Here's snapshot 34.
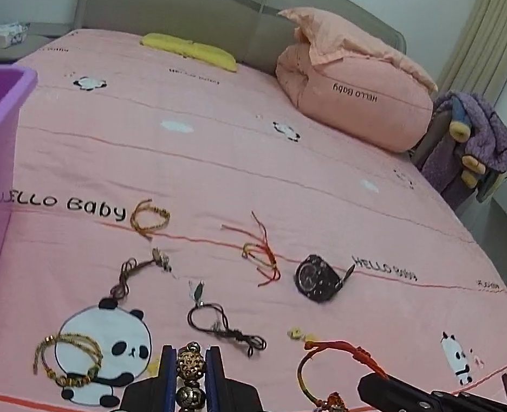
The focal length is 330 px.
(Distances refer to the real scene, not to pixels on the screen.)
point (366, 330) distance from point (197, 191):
341 mm
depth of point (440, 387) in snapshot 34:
410 mm
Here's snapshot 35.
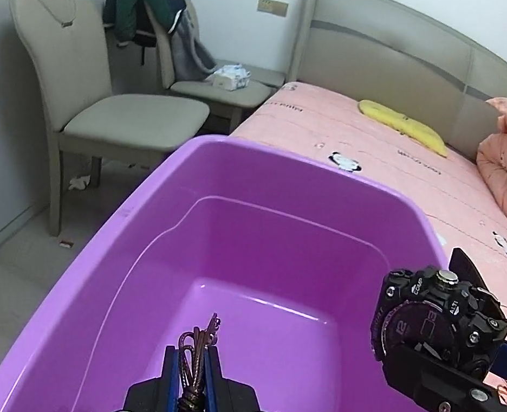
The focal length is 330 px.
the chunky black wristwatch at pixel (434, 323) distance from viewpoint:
107 mm
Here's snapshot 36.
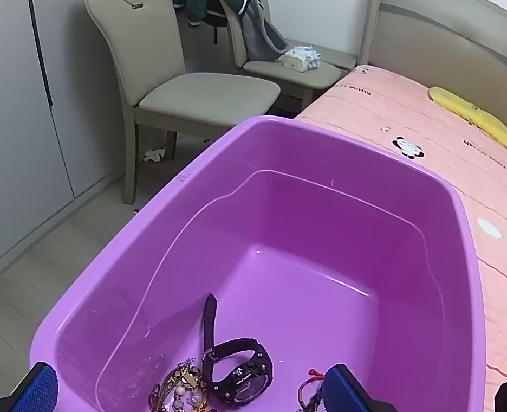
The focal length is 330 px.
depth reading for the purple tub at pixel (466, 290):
211 mm
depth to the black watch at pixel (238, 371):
261 mm
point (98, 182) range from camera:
1215 mm
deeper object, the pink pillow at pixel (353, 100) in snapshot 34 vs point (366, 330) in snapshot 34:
the pink pillow at pixel (353, 100) in snapshot 34
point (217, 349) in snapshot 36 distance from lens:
305 mm
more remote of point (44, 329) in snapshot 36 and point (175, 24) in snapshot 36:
point (175, 24) in snapshot 36
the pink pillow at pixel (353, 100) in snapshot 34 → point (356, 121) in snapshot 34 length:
114 mm
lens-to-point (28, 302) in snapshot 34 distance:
260 mm
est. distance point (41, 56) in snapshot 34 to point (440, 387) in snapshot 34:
1369 mm
